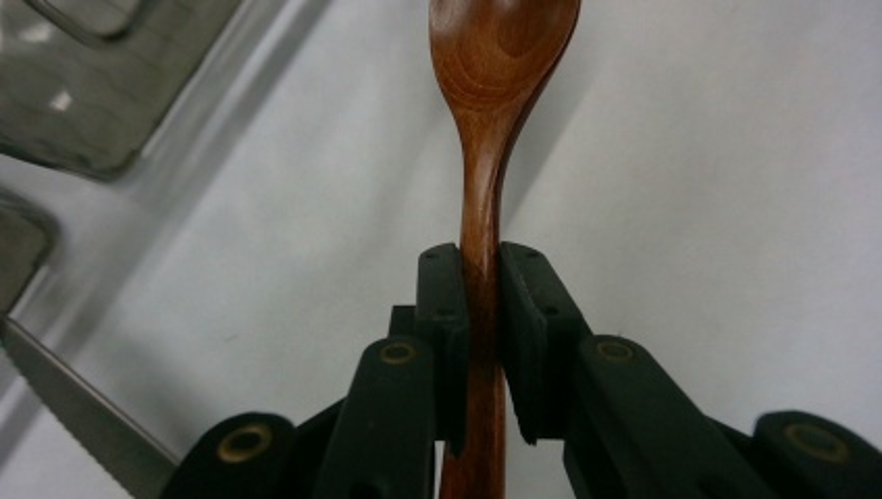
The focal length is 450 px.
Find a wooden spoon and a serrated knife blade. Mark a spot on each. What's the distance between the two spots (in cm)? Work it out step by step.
Wooden spoon: at (500, 38), depth ≈ 9.6 cm
Serrated knife blade: at (130, 454), depth ≈ 11.8 cm
Offset in the image plane ≈ 13.7 cm
Depth offset = 11.8 - 9.6 = 2.2 cm
Total distance = √(offset in the image plane² + depth offset²) = √(13.7² + 2.2²) = 13.9 cm
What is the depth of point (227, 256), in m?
0.140
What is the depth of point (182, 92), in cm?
14.1
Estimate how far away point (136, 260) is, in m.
0.139
